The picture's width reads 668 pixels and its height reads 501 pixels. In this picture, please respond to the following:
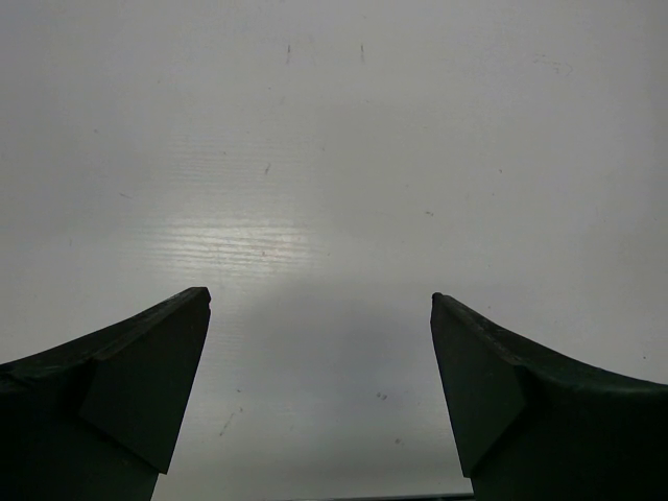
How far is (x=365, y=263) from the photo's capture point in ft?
1.133

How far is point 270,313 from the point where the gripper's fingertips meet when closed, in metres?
0.193

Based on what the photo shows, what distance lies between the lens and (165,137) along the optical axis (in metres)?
0.332

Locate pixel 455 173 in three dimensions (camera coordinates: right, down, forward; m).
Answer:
(0.106, -0.071, 0.359)

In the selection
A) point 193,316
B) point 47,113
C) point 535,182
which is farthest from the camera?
point 535,182

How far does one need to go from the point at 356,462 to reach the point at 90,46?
15.91 inches

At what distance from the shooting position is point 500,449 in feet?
0.285

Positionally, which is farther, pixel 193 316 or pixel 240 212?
pixel 240 212

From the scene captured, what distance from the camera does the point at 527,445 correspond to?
0.246ft

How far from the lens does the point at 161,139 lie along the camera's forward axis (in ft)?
1.088

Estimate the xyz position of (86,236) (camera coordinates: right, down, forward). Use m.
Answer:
(-0.196, -0.014, 0.321)

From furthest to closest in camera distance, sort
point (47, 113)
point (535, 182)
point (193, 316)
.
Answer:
1. point (535, 182)
2. point (47, 113)
3. point (193, 316)

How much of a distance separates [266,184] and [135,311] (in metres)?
0.146

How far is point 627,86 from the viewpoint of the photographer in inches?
15.05

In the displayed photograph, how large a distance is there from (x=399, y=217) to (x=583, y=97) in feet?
0.694

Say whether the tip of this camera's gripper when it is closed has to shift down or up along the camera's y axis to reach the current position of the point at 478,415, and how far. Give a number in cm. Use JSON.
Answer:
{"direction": "down", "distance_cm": 2.3}

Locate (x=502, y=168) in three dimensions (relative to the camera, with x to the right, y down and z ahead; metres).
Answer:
(0.150, -0.076, 0.364)

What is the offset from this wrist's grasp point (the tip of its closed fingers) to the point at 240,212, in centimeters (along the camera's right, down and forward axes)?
(-7.0, -5.1, 18.6)

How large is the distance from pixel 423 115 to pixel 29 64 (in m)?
0.324

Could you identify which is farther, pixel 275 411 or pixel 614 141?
pixel 614 141

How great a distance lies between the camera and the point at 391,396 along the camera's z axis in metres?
0.342

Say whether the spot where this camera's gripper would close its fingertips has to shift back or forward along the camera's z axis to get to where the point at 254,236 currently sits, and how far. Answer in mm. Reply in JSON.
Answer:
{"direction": "forward", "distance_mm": 187}

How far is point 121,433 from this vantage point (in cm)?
9.1

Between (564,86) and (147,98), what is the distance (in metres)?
0.368

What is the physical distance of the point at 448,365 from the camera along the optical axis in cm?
12.5

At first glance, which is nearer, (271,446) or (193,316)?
(193,316)

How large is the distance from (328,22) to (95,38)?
192mm
